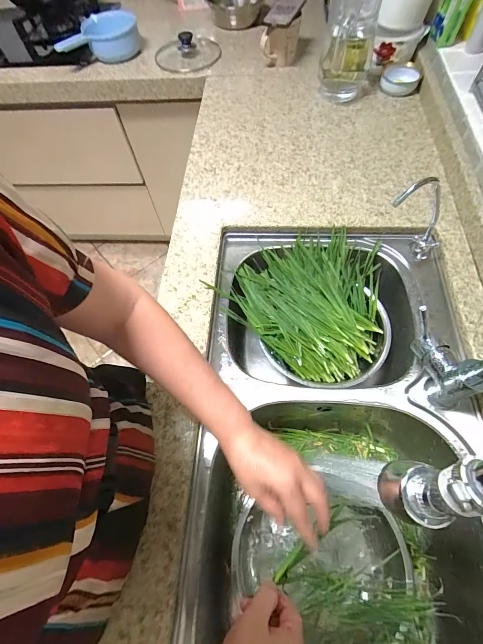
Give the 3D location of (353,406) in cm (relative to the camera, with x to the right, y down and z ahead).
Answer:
(18.4, 14.0, 52.3)

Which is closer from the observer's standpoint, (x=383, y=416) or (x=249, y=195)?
(x=383, y=416)

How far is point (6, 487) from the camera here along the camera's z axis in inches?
6.57

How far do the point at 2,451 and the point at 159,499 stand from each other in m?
0.316

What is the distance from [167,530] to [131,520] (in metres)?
0.101

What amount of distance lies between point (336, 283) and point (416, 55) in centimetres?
73.0

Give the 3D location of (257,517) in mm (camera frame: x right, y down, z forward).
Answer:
(26, 326, 529)

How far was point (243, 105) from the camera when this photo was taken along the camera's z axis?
871 mm

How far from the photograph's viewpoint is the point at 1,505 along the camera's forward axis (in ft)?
0.534

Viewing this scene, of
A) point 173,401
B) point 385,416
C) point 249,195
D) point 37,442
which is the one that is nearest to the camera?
point 37,442

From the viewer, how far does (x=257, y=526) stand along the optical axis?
0.520 meters

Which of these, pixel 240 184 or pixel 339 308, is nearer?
pixel 339 308

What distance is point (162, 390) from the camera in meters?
0.504

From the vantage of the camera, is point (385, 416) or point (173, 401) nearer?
point (173, 401)

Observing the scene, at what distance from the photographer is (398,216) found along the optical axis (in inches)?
25.26

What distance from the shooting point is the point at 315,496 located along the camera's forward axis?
35.5cm

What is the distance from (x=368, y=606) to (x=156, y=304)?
52.7 cm

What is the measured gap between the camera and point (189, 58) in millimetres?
975

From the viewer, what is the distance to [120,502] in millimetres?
323

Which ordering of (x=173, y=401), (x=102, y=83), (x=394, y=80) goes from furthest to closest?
(x=102, y=83), (x=394, y=80), (x=173, y=401)

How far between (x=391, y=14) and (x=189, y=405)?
1046 mm

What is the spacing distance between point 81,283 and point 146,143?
126.5 centimetres

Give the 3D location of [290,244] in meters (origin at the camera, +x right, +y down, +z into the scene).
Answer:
(0.104, -0.162, 0.665)
